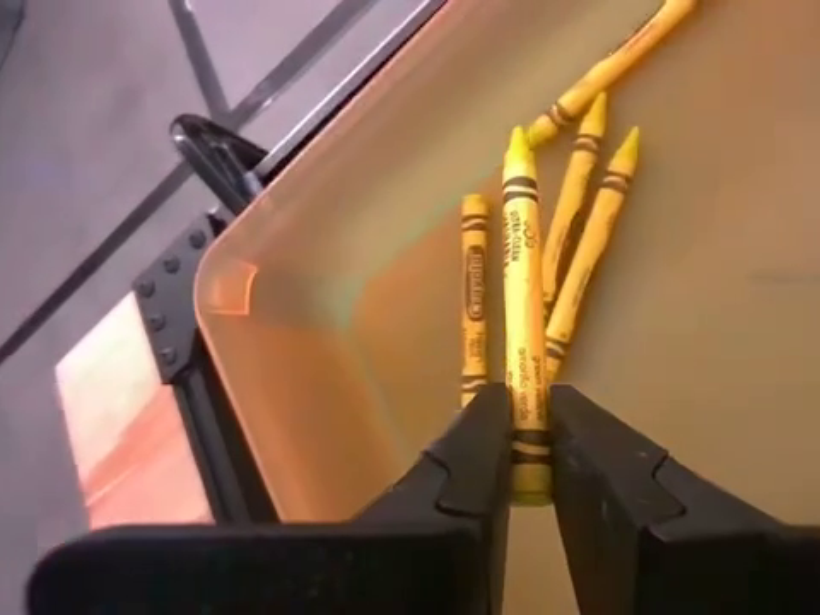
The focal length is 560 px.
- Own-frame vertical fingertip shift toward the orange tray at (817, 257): up
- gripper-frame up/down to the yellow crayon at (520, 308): 19mm up
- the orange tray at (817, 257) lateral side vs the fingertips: right
